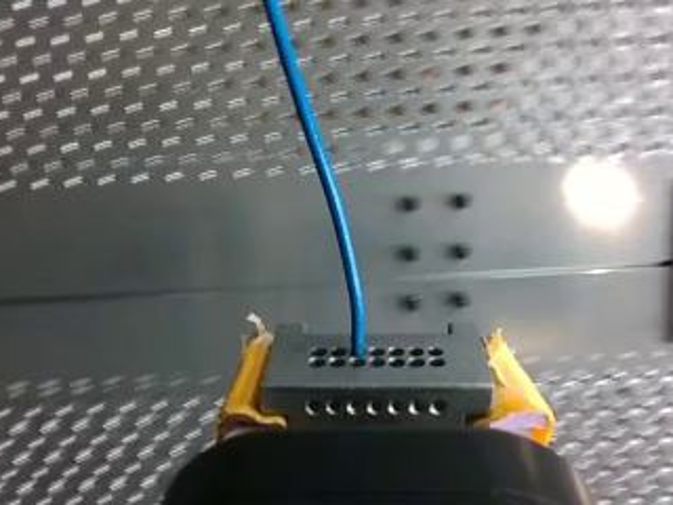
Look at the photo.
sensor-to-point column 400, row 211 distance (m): 0.379
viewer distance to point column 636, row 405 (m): 0.388
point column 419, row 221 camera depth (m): 0.379
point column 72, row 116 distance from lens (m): 0.381
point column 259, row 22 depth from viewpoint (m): 0.369
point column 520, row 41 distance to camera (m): 0.363
